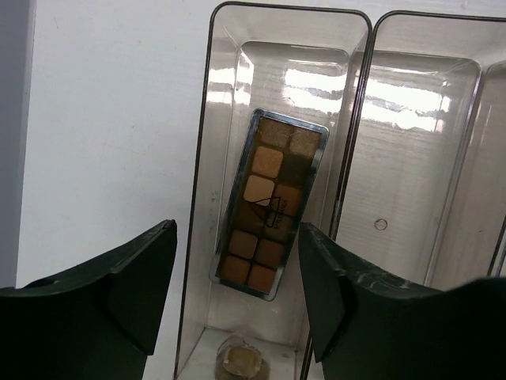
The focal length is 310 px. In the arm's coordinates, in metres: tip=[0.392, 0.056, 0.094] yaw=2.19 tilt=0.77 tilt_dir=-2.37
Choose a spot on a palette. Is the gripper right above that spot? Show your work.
Palette: pixel (283, 146)
Going straight down, the gripper lands at: (255, 203)
Gap right in the picture: about 0.019 m
Gap up in the picture: about 0.040 m
Picture right, in the arm's axes = (cos(yaw), sin(yaw)) = (cos(2.19), sin(2.19)) = (-0.580, 0.814)
Picture up, in the arm's axes = (-sin(yaw), cos(yaw)) = (-0.814, -0.580)
Move = gap right * picture right + gap up * picture up = 0.019 * (-0.580, 0.814) + 0.040 * (-0.814, -0.580) = (-0.044, -0.008) m
Target = tip + move = (0.392, 0.056) + (-0.044, -0.008) = (0.348, 0.048) m
Distance to move = sqrt((-0.044)^2 + (-0.008)^2) = 0.045 m
Lined up (within 0.02 m)? 0.045 >= 0.02, so no
